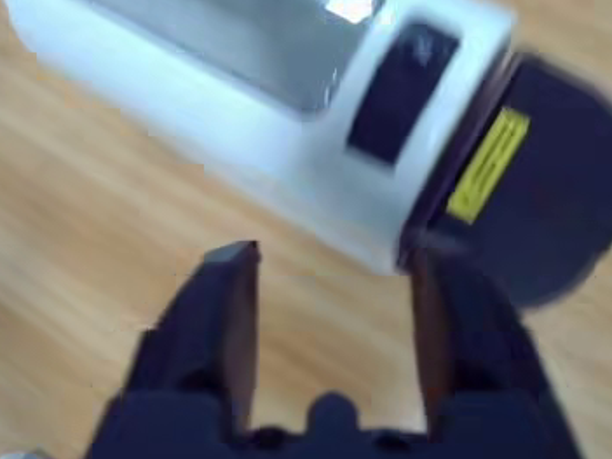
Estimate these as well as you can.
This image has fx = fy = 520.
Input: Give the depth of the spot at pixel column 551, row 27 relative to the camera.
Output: 38.4 centimetres
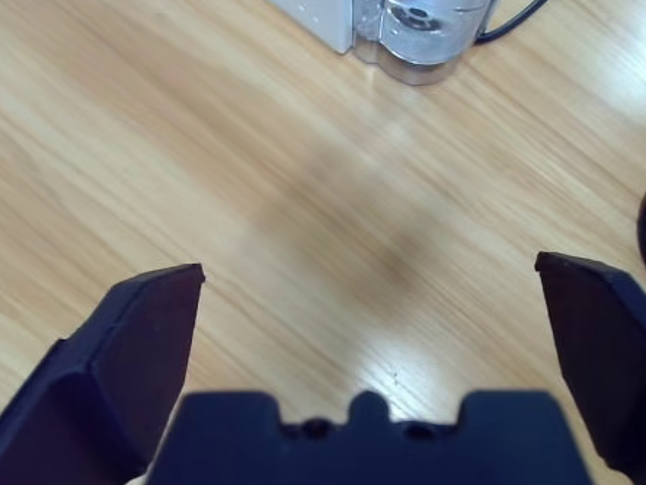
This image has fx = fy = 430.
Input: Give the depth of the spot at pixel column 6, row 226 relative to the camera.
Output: 30.8 centimetres
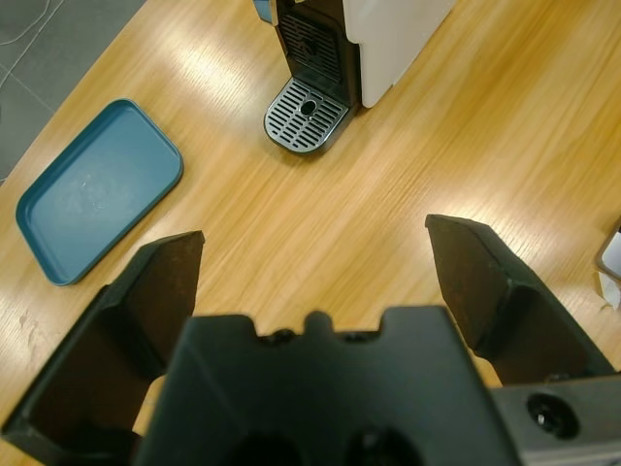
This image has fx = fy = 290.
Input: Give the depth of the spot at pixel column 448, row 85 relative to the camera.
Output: 32.7 centimetres
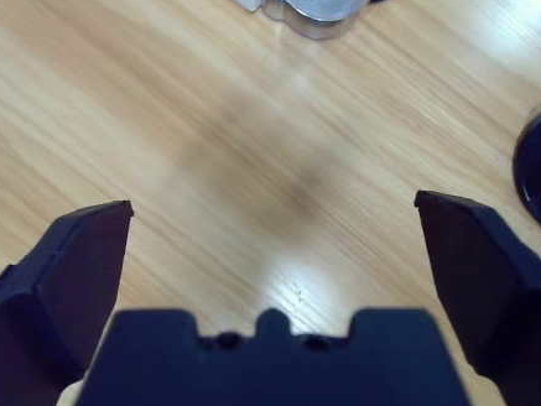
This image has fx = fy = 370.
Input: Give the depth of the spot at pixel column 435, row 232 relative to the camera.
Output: 11.3 centimetres
